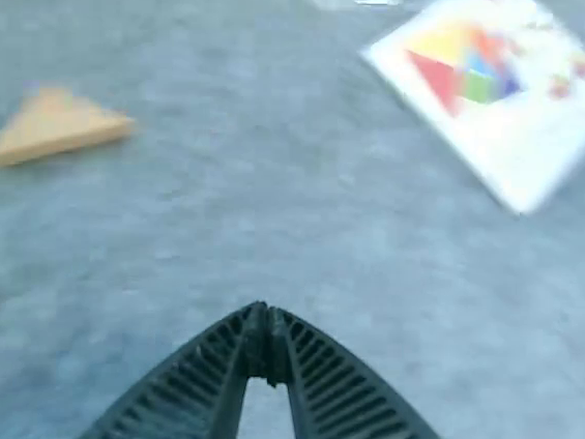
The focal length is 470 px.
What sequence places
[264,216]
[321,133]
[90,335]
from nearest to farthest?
[90,335], [264,216], [321,133]

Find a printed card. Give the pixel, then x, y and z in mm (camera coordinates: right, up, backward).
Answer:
(505, 84), at (110, 70, -243)

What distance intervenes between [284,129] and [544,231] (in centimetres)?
12.6

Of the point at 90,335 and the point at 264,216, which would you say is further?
the point at 264,216

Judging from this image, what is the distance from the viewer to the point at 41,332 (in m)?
0.154

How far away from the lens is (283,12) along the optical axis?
8.99 inches

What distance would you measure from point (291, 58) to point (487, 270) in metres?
0.129

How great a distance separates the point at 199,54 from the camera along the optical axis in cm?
21.0

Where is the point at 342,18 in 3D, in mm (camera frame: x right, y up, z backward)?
(25, 100, -234)

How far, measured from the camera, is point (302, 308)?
175 millimetres

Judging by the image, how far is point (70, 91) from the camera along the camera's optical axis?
0.623 ft

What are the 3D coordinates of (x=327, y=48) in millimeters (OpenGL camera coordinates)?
(17, 82, -226)

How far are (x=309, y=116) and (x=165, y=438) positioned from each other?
0.156 m

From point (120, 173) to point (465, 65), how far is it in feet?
0.582

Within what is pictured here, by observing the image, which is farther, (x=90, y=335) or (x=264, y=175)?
(x=264, y=175)

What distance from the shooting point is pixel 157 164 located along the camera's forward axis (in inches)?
7.31

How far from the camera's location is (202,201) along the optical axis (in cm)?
18.4

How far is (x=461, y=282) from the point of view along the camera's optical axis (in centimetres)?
19.2
